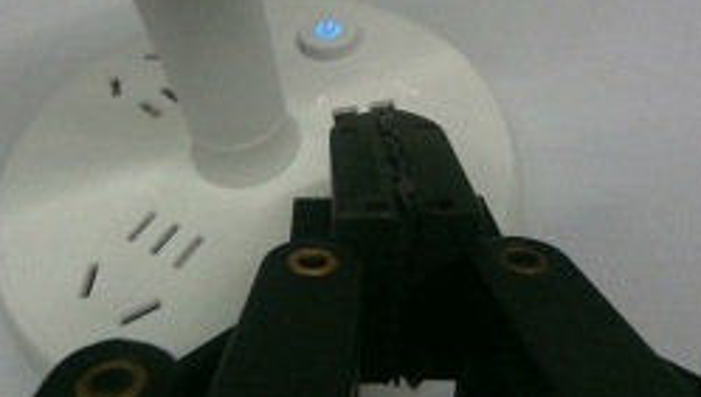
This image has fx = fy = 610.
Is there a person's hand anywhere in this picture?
No, there isn't a hand in view.
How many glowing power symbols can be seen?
Just one.
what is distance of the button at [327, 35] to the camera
0.153m.
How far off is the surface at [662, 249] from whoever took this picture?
0.147m.
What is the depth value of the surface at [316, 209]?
0.096m.
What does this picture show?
A black gripper with its jaws closed is held over a round white base with an upright white post, a glowing blue power symbol and several small slots or strips on its surface.
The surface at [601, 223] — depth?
0.152m.
